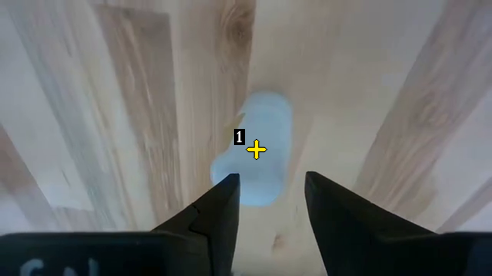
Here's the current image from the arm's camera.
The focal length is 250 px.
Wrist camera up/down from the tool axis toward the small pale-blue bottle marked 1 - Up
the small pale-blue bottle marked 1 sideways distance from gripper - Left 6 mm
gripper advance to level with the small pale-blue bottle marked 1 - 11 mm
